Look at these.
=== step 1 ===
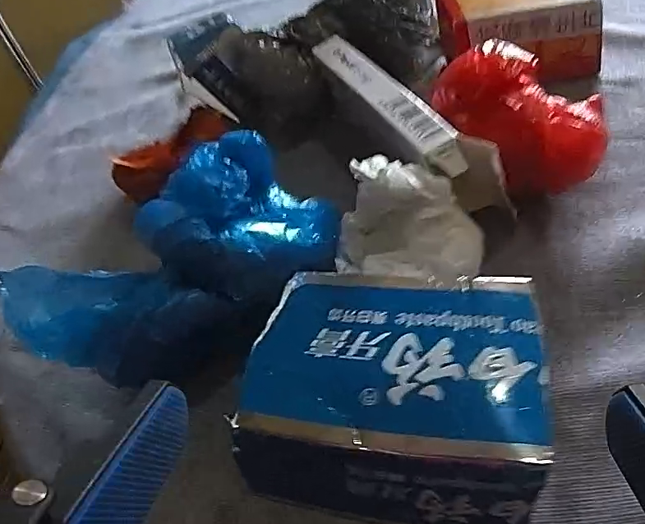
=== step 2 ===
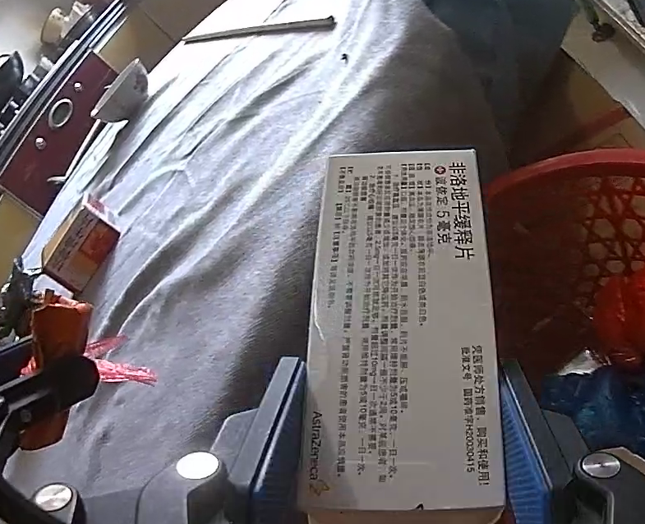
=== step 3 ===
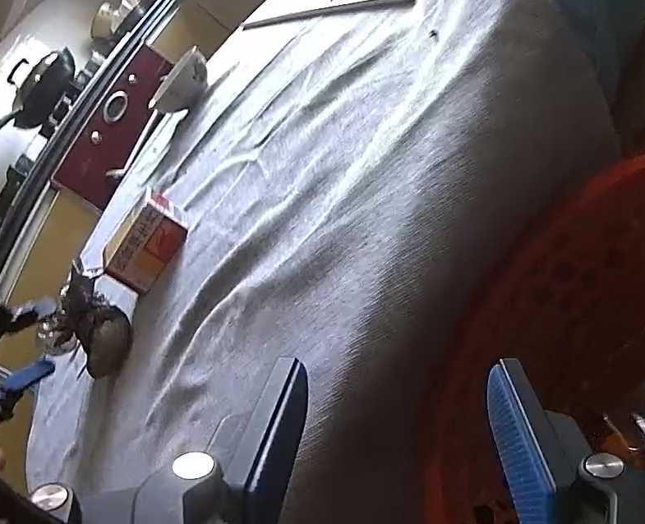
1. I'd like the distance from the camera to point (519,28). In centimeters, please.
20.8 cm
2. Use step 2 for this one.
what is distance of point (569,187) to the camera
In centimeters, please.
22.8 cm
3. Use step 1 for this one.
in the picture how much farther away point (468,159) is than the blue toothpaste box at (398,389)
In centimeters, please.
3.9 cm
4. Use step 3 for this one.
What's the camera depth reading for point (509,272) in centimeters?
21.2 cm
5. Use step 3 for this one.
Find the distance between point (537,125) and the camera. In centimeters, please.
20.0 cm
